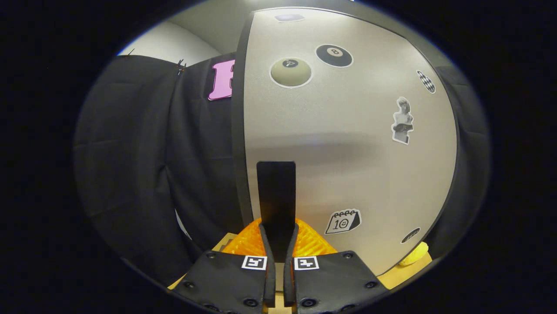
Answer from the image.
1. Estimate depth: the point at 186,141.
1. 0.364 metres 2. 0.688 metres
1
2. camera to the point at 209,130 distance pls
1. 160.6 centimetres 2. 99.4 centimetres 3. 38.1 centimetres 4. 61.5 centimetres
3
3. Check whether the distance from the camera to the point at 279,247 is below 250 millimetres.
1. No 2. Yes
2
